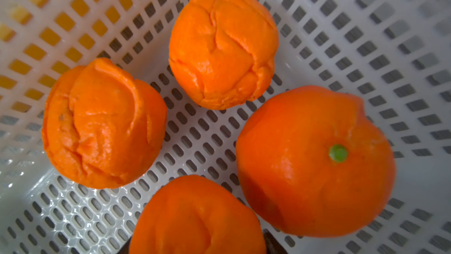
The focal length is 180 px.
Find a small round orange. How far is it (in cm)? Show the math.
Location: (106, 112)
Edges: (68, 178), (132, 77)
Size in the image = sqrt((132 - 68)^2 + (178 - 77)^2) = 120 px
Real size ≈ 5.9 cm
Depth = focal length * real size / size in the image = 180 * 5.9 / 120 = 8.8 cm
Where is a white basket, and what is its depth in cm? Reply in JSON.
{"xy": [377, 38], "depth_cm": 9.8}
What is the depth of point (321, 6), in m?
0.110
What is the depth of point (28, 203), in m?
0.157
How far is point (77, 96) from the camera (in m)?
0.094
